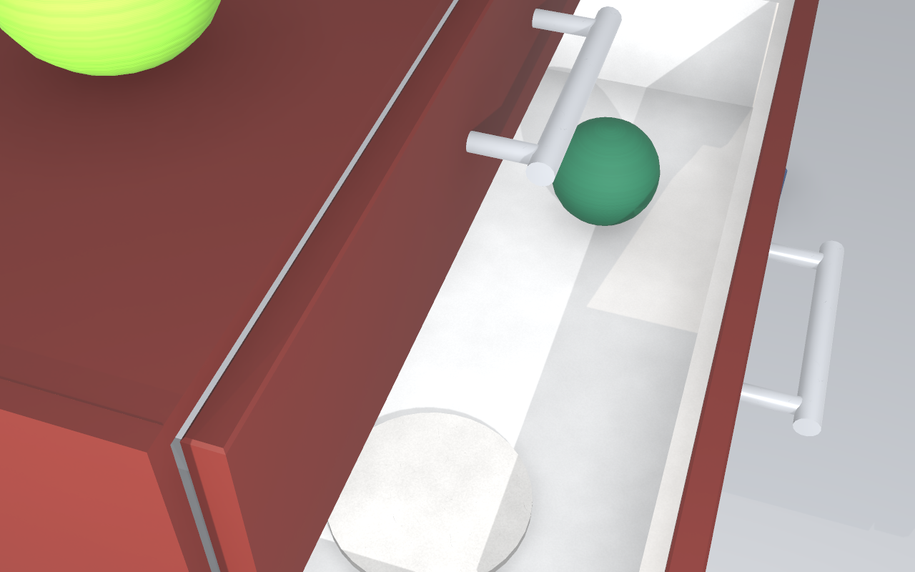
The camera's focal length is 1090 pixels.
distance camera the spot at pixel column 602, row 109
Reply in plain English.
65.6 centimeters from the camera.
i need the depth for the spot at pixel column 249, row 559
Reply in plain English.
28.7 centimeters, roughly.
camera to the spot at pixel column 688, row 162 distance pls
Reply in plain English.
I'd estimate 62.1 centimeters.
I'd like to know how much farther the spot at pixel column 501, row 172 is than the coaster @ column 433, row 498 from where the camera is. Reply in plain English.
Depth difference is 15.5 centimeters.
